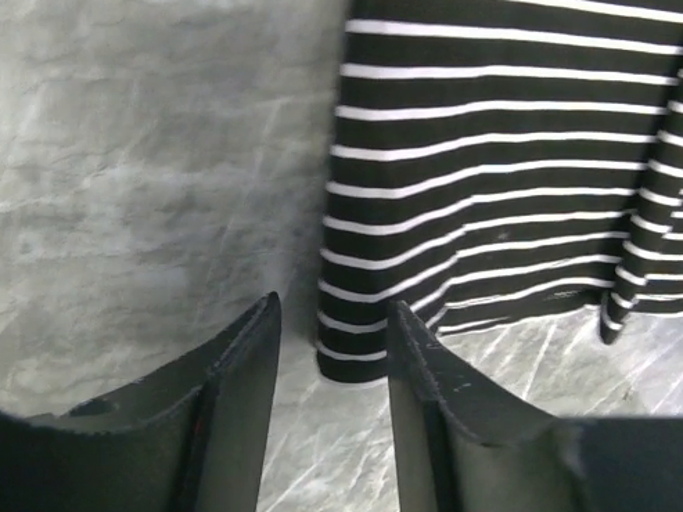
* **depth at the spot at (162, 292):** 141 mm
* **the spot at (226, 62) camera range:** 121 mm
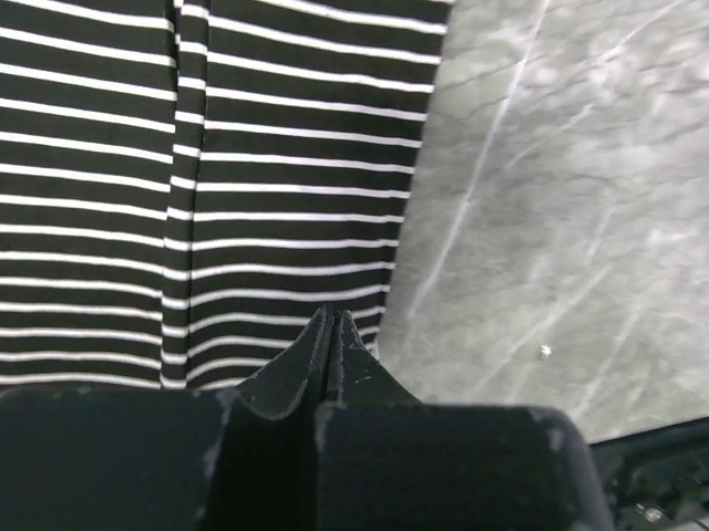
* **depth at the spot at (679, 334):** 248 mm
* **the spot at (329, 45) camera range:** 149 mm
